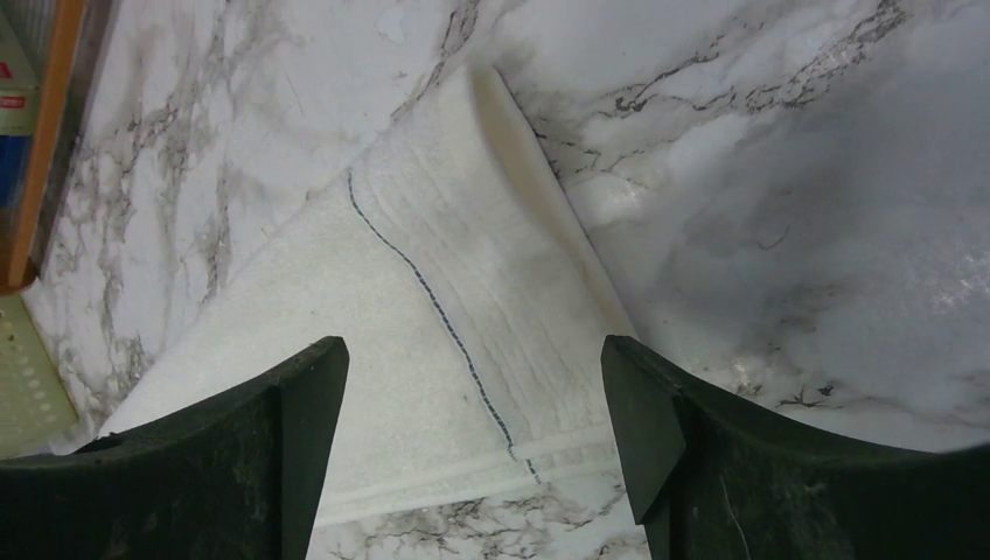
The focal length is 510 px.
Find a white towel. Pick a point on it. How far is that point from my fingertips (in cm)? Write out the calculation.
Where the fingertips would meet: pixel (475, 346), depth: about 14.9 cm
White towel: pixel (397, 261), depth: about 20.8 cm
Forward = object depth - fingertip depth = 20.8 - 14.9 = 5.9 cm
Right of the fingertips: about -3.5 cm
Down from the fingertips: about -2.7 cm
Straight-line distance = sqrt(forward^2 + right^2 + down^2) = sqrt(5.9^2 + (-3.5)^2 + (-2.7)^2) = 7.4 cm
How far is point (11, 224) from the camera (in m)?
0.505
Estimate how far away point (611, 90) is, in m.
0.153
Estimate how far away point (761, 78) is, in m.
0.131
